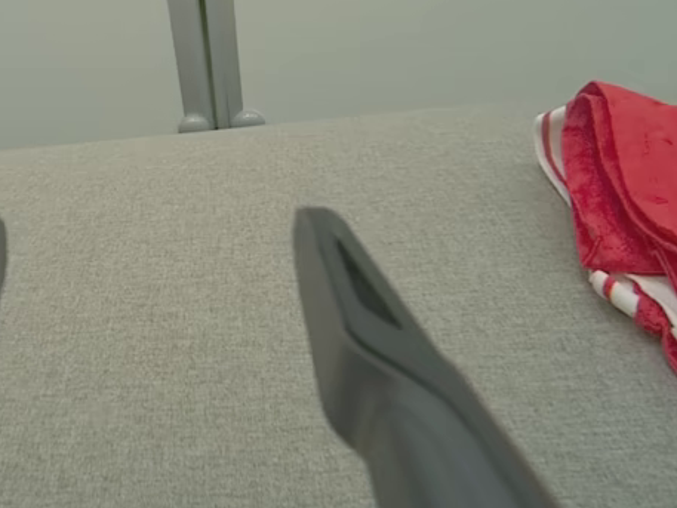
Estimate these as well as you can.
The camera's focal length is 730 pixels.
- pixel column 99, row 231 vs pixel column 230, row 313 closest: pixel column 230, row 313
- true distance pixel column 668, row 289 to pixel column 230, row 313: 17.5 centimetres
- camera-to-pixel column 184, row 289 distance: 35.0 centimetres
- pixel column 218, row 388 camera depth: 29.9 centimetres
